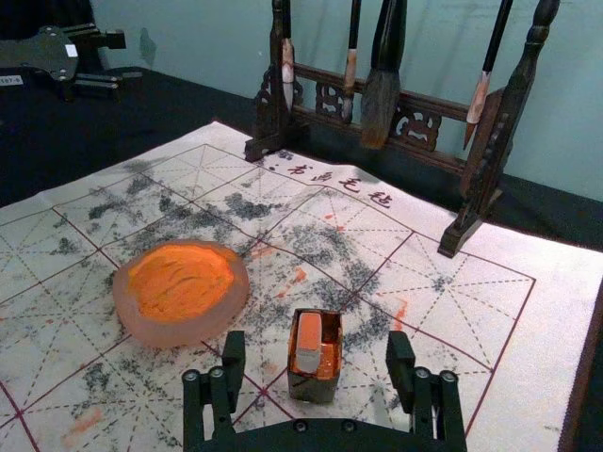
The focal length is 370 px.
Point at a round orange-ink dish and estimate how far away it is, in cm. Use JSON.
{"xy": [179, 294], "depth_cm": 26.1}
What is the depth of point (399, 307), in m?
0.27
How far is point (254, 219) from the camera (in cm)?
35.3
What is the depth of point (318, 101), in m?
0.40
